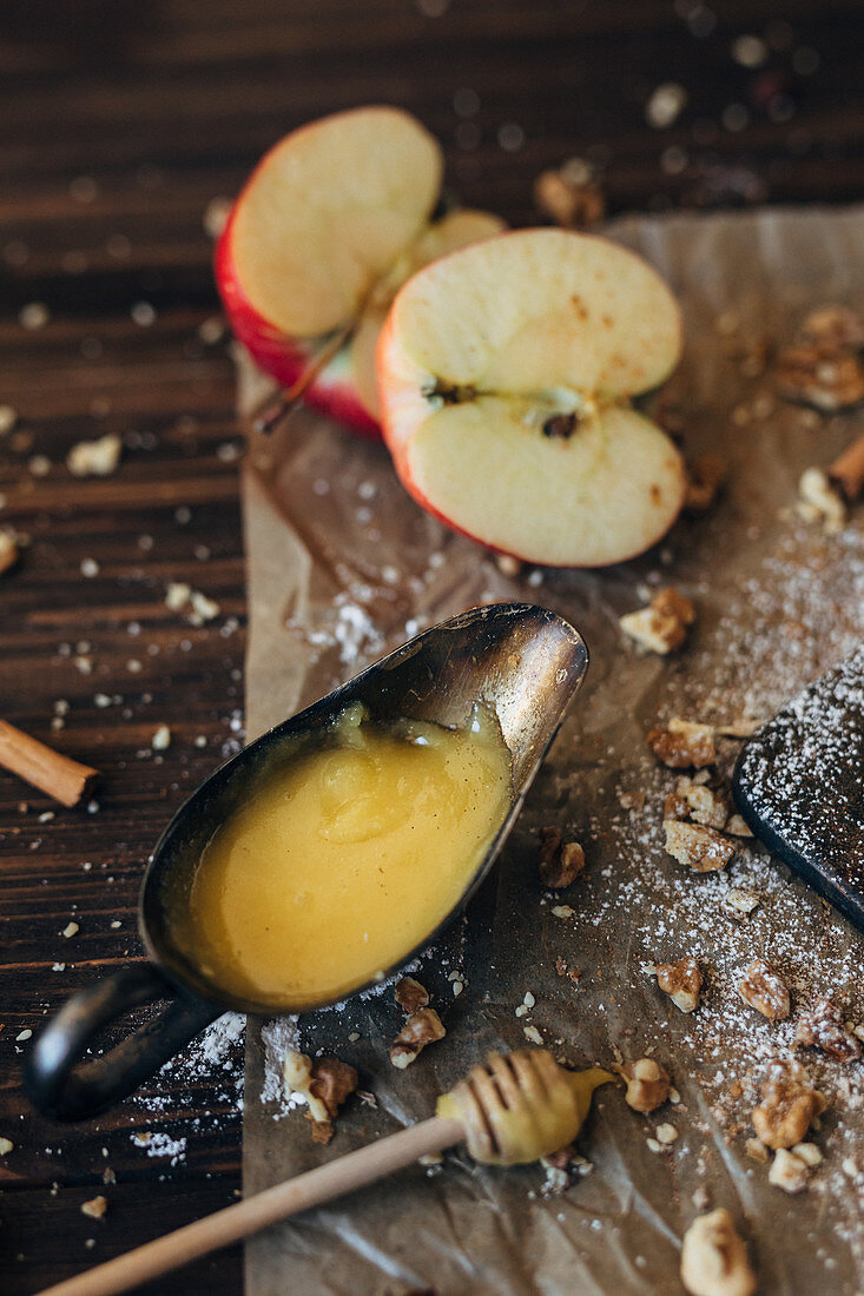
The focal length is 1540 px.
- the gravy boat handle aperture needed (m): 0.02
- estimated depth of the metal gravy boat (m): 0.35
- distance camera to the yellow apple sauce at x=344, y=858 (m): 0.33
